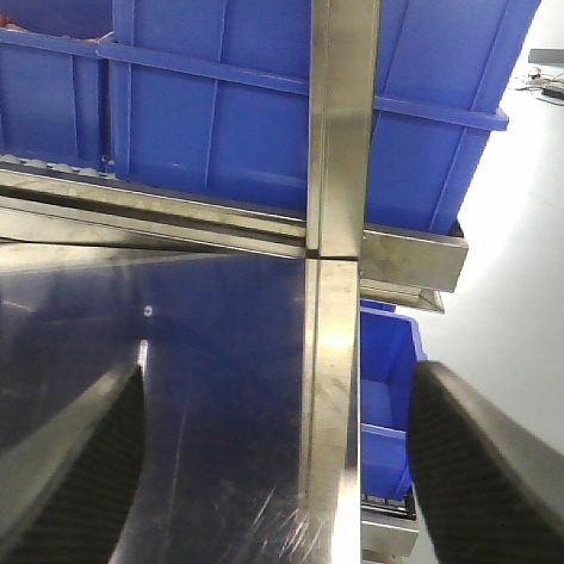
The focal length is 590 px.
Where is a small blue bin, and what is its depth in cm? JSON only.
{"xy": [391, 348], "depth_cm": 137.3}
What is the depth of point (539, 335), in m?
1.959
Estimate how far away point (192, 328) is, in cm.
56.8
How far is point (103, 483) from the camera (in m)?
0.095
